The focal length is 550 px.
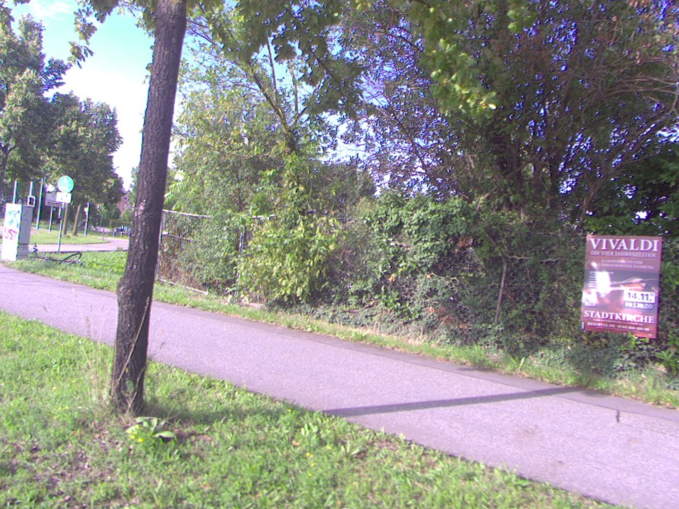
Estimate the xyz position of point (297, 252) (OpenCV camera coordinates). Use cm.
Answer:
(-67, -3, 874)

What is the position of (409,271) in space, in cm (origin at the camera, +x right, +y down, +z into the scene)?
(105, 25, 815)

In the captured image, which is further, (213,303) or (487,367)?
(213,303)

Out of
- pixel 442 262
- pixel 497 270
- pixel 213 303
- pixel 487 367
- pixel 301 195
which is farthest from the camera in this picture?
pixel 213 303

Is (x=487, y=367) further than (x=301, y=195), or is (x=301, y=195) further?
(x=301, y=195)

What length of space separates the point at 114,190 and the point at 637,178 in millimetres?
41855

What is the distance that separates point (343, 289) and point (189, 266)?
619 cm

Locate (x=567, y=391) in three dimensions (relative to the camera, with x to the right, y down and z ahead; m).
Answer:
(2.58, 1.49, 6.12)

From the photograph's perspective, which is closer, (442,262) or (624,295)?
(624,295)

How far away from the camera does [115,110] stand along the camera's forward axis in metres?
36.3

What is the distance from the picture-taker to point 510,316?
736cm

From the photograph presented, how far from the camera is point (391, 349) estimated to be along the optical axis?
7.64 m

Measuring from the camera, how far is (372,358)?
6953 millimetres

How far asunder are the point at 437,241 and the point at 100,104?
111ft

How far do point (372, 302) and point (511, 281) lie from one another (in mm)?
2150

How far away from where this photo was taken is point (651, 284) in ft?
21.5

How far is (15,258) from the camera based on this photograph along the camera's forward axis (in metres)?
14.2

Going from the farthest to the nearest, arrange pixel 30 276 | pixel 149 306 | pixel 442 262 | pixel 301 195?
pixel 30 276
pixel 301 195
pixel 442 262
pixel 149 306

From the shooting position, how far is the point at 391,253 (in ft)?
27.6

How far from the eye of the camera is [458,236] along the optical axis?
26.1 feet

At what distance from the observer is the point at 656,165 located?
7.66 metres

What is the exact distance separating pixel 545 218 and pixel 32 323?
6.82 m

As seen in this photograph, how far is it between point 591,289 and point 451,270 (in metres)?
2.03
